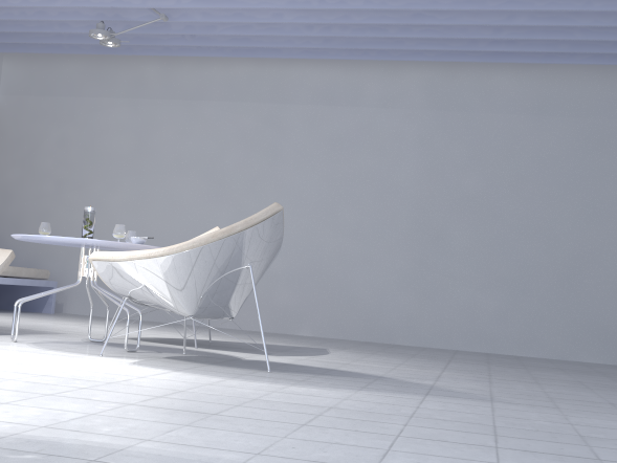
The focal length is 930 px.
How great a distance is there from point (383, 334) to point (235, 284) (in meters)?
4.27

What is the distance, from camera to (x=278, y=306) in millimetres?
8530

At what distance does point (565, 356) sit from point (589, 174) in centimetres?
157

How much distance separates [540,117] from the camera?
27.1ft

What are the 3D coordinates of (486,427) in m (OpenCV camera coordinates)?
(0.53, 0.58, 2.81)

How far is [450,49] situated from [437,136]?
99 centimetres

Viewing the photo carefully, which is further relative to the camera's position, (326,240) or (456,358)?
(326,240)

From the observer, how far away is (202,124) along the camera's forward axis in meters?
8.81

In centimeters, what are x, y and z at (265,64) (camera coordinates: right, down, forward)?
(-41, -158, 875)

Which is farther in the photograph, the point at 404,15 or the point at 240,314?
the point at 240,314

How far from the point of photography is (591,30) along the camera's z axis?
7105 millimetres

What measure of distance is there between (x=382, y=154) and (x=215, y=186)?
160cm

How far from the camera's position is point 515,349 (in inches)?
320

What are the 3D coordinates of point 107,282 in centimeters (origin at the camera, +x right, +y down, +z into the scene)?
(-92, 23, 421)

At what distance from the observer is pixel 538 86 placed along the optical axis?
8.28 metres

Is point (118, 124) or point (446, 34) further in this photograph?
point (118, 124)

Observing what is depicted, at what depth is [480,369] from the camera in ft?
18.7

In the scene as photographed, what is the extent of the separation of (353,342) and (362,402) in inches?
191

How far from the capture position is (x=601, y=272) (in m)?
8.05

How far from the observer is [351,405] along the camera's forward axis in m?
3.08

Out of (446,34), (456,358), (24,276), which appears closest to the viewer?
(456,358)

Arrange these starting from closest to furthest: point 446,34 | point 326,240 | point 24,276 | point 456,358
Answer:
point 456,358 → point 446,34 → point 24,276 → point 326,240

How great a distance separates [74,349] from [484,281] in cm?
462
